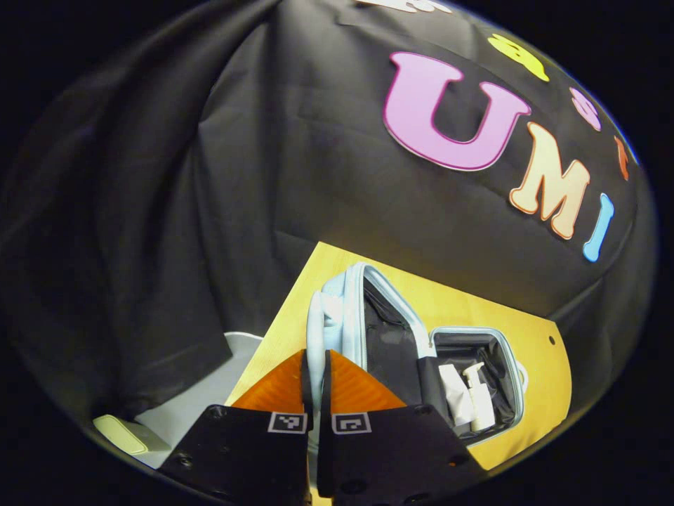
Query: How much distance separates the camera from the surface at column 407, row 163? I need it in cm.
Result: 42.5 cm.
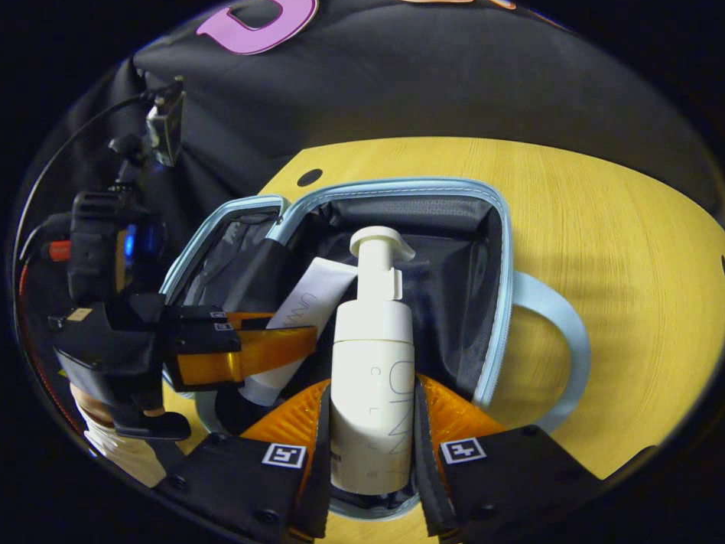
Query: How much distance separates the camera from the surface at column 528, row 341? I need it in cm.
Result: 20.4 cm.
